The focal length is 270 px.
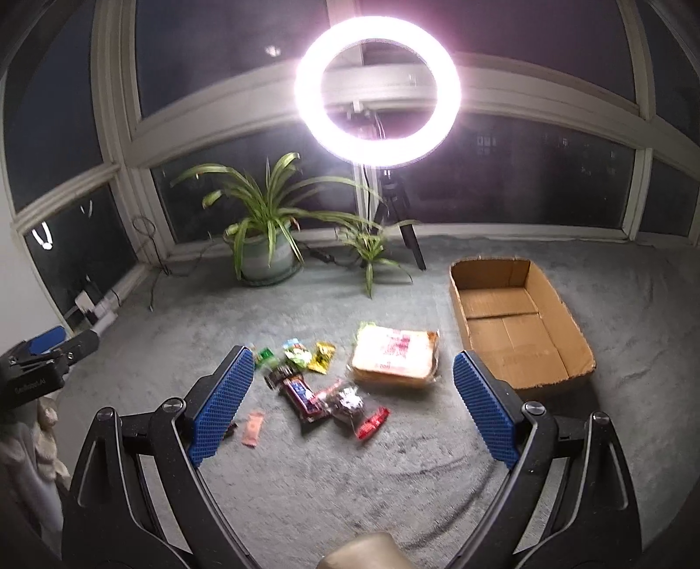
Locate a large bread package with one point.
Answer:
(396, 358)

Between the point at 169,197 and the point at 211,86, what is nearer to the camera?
the point at 211,86

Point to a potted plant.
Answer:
[267, 258]

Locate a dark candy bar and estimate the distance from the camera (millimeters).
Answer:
(302, 394), 315 millimeters

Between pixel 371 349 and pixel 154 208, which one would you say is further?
pixel 154 208

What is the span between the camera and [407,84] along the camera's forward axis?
16.65 inches

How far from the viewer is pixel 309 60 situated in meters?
0.32

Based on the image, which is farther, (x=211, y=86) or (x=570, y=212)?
(x=570, y=212)

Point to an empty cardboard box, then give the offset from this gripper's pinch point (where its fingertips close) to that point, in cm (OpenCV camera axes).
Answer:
(516, 324), offset (26.7, 4.0, 24.5)

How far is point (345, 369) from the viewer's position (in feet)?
1.19

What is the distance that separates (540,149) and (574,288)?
0.35 metres

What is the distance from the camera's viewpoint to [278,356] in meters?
0.39

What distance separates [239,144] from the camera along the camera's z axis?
58.4 centimetres

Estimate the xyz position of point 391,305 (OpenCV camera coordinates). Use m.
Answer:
(0.069, 0.049, 0.465)

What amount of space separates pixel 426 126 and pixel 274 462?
51.9 cm

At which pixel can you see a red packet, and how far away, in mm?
(372, 423), 280 mm

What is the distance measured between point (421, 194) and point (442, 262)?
0.617ft

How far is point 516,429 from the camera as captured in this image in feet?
0.20

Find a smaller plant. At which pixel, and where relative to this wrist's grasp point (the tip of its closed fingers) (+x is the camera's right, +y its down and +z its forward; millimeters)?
[370,250], offset (33, -86, 366)

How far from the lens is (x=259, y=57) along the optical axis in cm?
43.3

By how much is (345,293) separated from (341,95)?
1.307ft

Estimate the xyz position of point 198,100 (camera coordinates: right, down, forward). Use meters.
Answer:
(-0.370, -0.427, 0.468)

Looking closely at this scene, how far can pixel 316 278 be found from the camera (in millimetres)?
562
